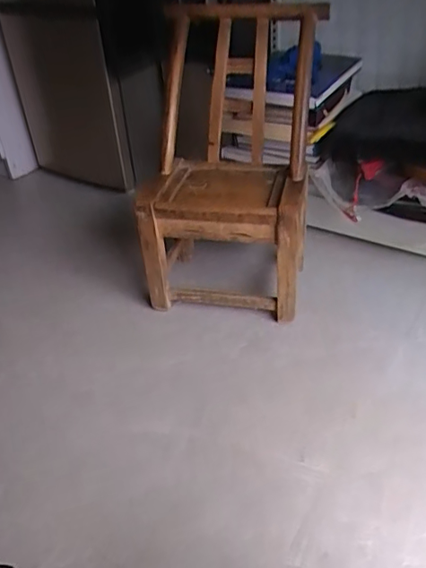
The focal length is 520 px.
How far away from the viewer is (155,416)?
111.9 cm

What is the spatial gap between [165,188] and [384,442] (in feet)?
2.451

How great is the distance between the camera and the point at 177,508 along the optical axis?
1.069m

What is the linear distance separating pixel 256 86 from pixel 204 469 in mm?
849

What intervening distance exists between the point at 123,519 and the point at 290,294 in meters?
0.628

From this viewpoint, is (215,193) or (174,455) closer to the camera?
(174,455)

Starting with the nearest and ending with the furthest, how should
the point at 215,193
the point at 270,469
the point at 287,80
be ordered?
the point at 270,469 < the point at 215,193 < the point at 287,80

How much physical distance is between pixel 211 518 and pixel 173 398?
252mm

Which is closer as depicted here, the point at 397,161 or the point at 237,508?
the point at 237,508

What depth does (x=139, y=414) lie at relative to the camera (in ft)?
3.699

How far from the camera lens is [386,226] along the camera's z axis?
1399mm

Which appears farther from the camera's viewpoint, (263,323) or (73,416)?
(263,323)

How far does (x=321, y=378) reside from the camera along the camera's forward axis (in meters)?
1.137

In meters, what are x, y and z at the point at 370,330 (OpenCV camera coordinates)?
(0.380, 0.112, 1.261)

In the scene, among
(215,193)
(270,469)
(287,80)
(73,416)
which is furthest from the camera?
(287,80)

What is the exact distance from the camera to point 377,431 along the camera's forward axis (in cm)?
103.4

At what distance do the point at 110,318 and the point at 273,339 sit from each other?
43.6 centimetres

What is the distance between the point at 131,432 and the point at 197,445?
151 millimetres

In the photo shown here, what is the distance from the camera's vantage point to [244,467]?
3.419 feet

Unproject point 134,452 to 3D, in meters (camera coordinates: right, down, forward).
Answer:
(-0.169, 0.362, 1.112)

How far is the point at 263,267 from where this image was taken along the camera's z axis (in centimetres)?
148.4

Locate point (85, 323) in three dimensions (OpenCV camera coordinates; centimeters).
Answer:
(-33.6, 10.6, 138.0)

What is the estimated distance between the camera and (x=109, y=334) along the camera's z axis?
1.367 metres
